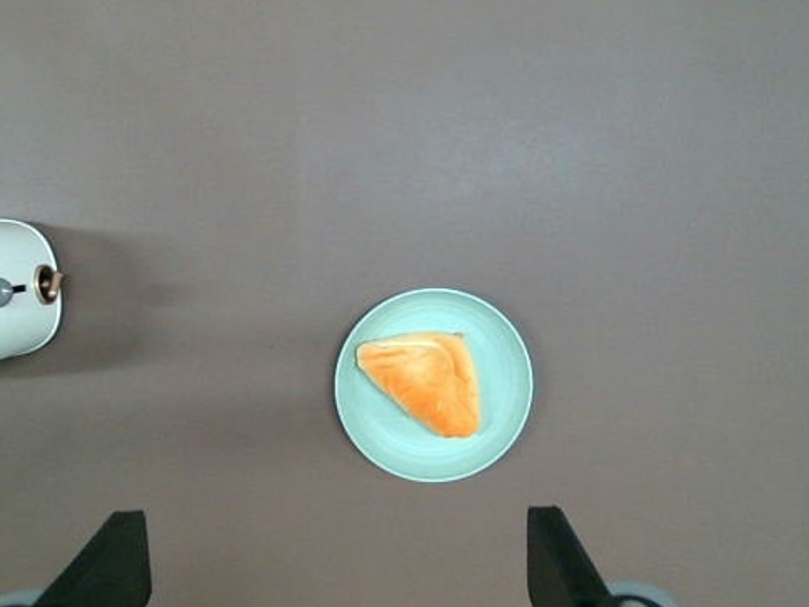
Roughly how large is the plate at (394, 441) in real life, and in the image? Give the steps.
Real size ≈ 19.9 cm
Edge pixels: (336, 385), (532, 385)
Apparent size = 532 − 336 = 196 px
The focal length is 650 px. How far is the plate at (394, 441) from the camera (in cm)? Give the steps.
Distance from the camera = focal length × real size ÷ apparent size = 650 × 19.9 ÷ 196 = 66.0 cm
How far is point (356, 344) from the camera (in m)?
0.65
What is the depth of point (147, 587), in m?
0.14
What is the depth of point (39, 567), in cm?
68.0
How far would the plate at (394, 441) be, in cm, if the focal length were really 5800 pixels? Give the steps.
Distance from the camera = focal length × real size ÷ apparent size = 5800 × 19.9 ÷ 196 = 588.9 cm
